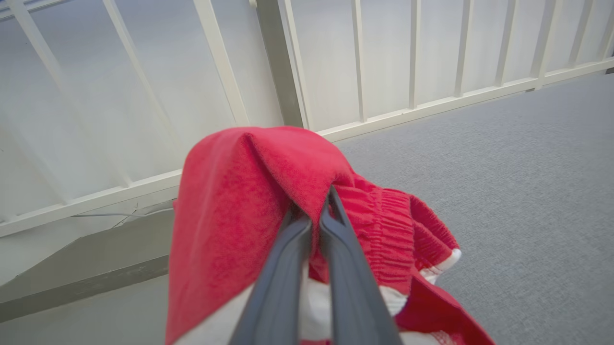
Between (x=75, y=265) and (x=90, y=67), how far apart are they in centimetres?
63.7

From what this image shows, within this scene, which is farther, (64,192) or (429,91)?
(429,91)

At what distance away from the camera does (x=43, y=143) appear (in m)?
0.757

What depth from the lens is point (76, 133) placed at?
0.781 meters

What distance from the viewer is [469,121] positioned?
0.403m

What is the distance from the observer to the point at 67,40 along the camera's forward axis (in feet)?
2.232

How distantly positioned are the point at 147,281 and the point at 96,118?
0.583 meters

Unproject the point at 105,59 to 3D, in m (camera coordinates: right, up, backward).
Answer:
(-0.646, 0.365, -0.731)

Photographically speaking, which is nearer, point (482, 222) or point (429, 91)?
point (482, 222)

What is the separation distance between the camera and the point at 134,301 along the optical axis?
65.0cm

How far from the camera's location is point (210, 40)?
573 mm

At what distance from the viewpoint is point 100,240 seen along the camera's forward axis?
31.53 inches

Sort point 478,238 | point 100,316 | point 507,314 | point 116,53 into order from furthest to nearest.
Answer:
point 116,53, point 100,316, point 478,238, point 507,314

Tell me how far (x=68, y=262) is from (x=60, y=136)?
1.402 feet

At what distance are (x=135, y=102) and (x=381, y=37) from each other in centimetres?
89.4

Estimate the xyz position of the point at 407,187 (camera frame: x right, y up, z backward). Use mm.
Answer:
(134, -20, -309)

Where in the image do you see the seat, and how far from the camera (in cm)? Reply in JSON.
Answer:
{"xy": [527, 167], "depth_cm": 28.0}

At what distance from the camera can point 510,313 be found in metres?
0.173
